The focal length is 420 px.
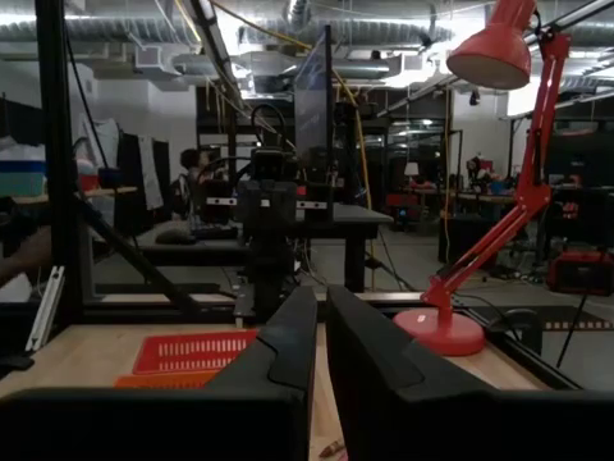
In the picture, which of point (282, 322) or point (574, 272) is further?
point (574, 272)

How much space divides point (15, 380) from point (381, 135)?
551.2 centimetres

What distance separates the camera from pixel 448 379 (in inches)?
2.42

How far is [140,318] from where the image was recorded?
72.4 cm

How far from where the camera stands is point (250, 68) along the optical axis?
505.3 centimetres

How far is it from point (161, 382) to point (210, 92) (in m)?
5.44

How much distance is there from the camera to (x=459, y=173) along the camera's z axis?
518.5 cm

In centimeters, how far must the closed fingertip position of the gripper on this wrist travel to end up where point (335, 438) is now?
37.7

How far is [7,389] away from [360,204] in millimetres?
1339

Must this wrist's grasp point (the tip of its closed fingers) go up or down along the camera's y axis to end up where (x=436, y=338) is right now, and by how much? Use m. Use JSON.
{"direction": "down", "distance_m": 0.146}

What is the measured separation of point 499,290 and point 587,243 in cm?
110.4

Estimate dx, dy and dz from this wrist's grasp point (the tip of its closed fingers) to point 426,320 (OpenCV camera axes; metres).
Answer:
(0.196, 0.132, 0.600)

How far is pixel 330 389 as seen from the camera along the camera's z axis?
20.76 inches

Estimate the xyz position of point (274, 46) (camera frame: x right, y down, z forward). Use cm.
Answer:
(-40.5, -223.7, 504.4)

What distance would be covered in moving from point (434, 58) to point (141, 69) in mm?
3683

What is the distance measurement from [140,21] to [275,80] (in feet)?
5.58

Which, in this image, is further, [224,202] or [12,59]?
[12,59]

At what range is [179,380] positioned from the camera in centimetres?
42.9

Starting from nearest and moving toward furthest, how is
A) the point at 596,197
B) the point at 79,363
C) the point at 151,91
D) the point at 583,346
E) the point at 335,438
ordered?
the point at 335,438 → the point at 79,363 → the point at 583,346 → the point at 596,197 → the point at 151,91

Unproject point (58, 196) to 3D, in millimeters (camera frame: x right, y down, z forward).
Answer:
(-417, -57, 667)

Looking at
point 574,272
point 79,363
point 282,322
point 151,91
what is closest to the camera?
point 282,322

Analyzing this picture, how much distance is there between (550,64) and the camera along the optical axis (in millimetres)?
644

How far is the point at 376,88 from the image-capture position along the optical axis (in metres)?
5.55

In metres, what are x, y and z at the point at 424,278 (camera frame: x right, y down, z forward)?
(1.057, 0.438, 3.853)

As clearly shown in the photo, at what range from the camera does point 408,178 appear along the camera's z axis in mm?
5595

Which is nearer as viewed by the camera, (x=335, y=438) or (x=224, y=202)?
(x=335, y=438)

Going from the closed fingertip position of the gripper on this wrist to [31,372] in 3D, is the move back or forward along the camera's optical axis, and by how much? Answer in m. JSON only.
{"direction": "forward", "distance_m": 0.421}
